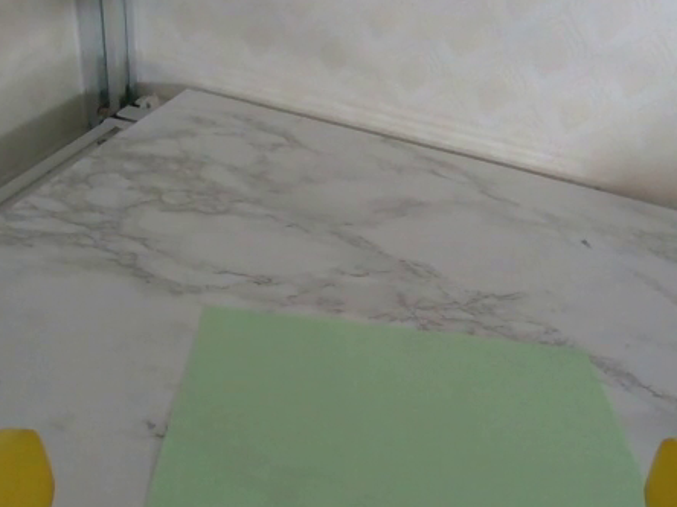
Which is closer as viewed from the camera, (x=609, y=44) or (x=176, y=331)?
(x=176, y=331)

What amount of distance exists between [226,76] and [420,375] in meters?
0.336

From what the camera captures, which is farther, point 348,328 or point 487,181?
point 487,181

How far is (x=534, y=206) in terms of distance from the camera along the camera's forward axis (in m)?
0.429

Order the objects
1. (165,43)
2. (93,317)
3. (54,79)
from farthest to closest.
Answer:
(165,43)
(54,79)
(93,317)

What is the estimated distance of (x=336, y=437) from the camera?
0.236m

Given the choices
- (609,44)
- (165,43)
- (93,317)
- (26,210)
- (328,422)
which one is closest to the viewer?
(328,422)

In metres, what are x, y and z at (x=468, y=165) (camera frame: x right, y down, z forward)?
(0.102, -0.069, 0.468)

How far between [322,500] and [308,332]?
8.9 cm

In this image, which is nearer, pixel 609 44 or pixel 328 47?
pixel 609 44

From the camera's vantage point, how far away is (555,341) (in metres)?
0.307

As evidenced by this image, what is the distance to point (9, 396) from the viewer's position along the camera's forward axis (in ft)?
0.754

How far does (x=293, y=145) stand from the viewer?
0.451 metres

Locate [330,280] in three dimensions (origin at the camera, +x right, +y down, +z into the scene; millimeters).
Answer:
(-4, 15, 321)

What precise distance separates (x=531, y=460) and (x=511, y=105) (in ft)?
0.980

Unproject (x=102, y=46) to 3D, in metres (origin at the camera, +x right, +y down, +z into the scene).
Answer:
(-0.192, -0.169, 0.493)

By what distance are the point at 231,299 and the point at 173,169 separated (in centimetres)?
13.6

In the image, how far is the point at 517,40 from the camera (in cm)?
43.4

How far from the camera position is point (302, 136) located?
0.466 meters

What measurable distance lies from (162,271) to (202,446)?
111 millimetres

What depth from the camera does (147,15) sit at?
495mm

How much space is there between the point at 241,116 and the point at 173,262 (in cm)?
20.2

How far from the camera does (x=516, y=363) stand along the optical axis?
0.289 metres
